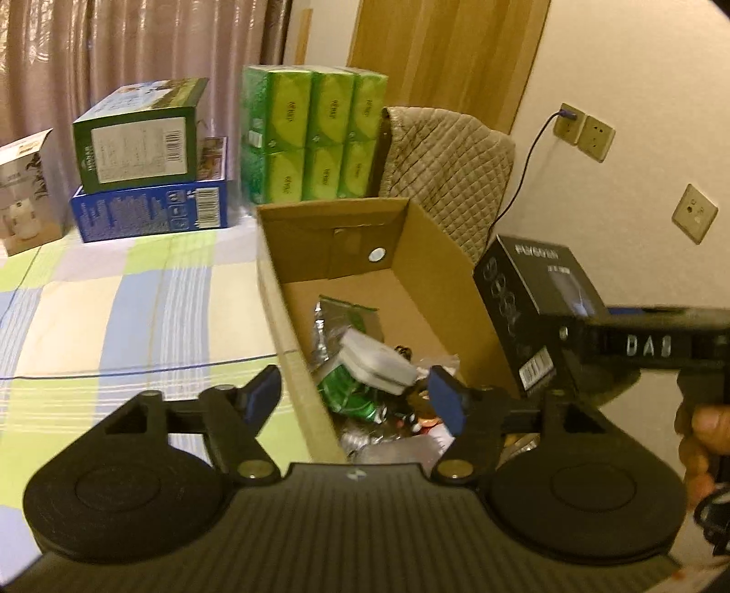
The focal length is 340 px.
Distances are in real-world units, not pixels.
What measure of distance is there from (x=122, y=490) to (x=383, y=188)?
2.458 feet

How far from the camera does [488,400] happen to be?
9.1 centimetres

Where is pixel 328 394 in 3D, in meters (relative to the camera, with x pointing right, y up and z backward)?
(-0.025, -0.096, -0.300)

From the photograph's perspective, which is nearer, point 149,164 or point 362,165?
point 149,164

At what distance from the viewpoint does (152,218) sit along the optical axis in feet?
1.563

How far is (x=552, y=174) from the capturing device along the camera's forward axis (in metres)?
0.725

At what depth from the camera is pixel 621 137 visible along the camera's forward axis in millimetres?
516

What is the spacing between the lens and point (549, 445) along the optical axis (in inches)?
2.39

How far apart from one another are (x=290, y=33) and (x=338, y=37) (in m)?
0.620

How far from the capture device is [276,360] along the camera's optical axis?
38.2cm

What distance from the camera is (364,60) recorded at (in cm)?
58.1

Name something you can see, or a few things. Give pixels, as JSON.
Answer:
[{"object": "cardboard carton", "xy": [291, 319]}]

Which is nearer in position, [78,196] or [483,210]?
[78,196]

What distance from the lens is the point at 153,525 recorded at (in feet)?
0.127

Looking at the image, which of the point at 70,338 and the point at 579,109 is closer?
the point at 70,338

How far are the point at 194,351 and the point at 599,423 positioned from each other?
0.393 m

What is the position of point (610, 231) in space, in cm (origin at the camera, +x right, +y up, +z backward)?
(57.2, 13.0, -59.9)

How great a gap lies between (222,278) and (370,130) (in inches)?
15.07
